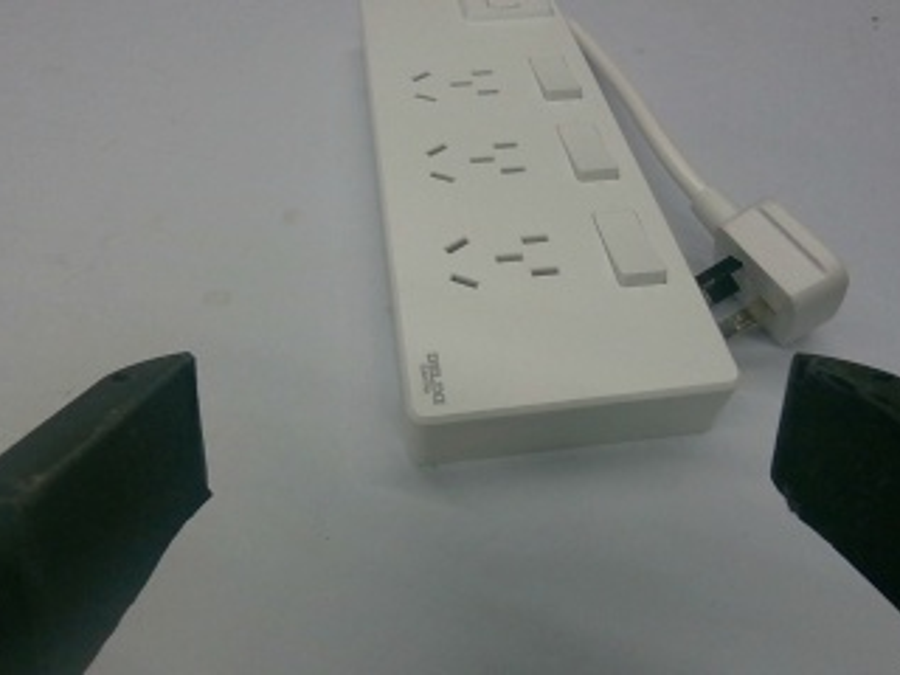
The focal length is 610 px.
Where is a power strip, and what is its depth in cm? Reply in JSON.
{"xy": [563, 352], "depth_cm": 15.9}
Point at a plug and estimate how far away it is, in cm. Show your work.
Location: (791, 274)
Edges: (774, 202), (790, 342)
Size in the image = √((790 − 774)² + (342 − 202)²) = 141 px
True size ≈ 4.1 cm
Distance from the camera = focal length × true size ÷ size in the image = 610 × 4.1 ÷ 141 = 17.7 cm
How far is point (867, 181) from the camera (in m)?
0.23
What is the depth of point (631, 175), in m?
0.20
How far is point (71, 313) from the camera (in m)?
0.20
